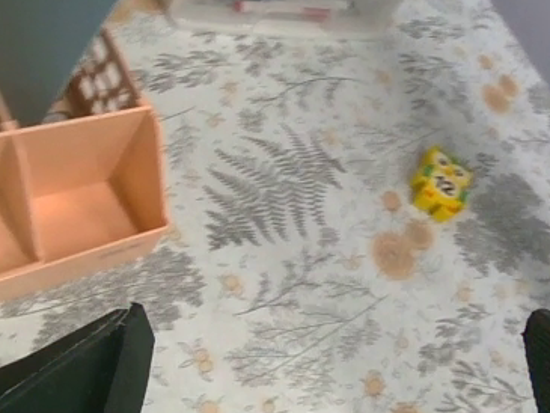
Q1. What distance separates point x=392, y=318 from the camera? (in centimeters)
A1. ~52.2 centimeters

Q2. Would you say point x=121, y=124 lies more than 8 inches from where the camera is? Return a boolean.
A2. True

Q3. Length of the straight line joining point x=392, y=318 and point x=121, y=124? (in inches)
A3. ~10.3 inches

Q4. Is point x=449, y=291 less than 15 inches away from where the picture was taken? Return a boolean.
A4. False

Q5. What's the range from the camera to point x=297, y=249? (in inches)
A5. ~20.3 inches

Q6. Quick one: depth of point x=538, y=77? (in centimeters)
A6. ~78.7 centimeters

